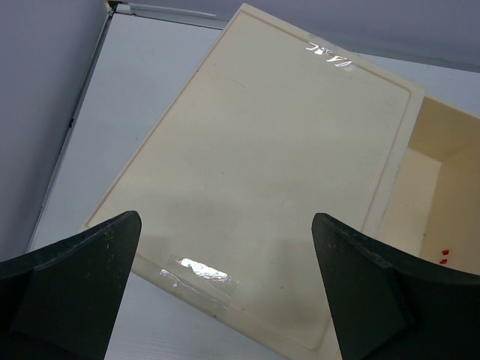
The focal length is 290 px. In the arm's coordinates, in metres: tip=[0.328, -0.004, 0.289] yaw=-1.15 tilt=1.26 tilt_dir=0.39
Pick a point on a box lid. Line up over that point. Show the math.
Box lid: at (287, 129)
Where the gripper would land: (222, 233)
Gap right in the picture: about 0.045 m
Gap up in the picture: about 0.076 m
Picture right, in the arm's axes = (cos(yaw), sin(yaw)) = (cos(-1.15), sin(-1.15)) = (0.408, -0.913)
Picture up, in the arm's axes = (-sin(yaw), cos(yaw)) = (0.913, 0.408)
Move = gap right * picture right + gap up * picture up = 0.045 * (0.408, -0.913) + 0.076 * (0.913, 0.408) = (0.088, -0.010) m
Goal = tip + move = (0.328, -0.004) + (0.088, -0.010) = (0.416, -0.014) m
Length of the move = sqrt(0.088^2 + (-0.010)^2) = 0.089 m
Lined up before moving (within 0.02 m)? 0.089 >= 0.02, so no
